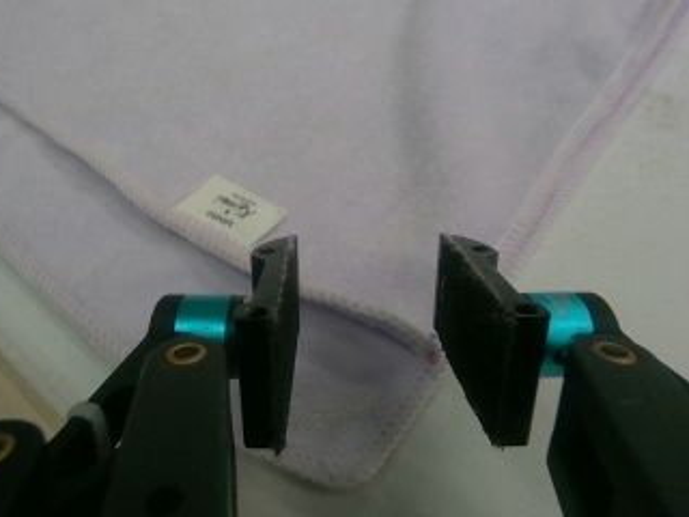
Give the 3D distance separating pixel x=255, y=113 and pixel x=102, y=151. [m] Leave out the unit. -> 0.057
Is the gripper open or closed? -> It is open.
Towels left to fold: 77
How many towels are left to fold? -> There are 77 towels left to fold.
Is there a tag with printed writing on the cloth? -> Yes, there is.
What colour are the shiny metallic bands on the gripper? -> The shiny bands on the gripper are teal blue.
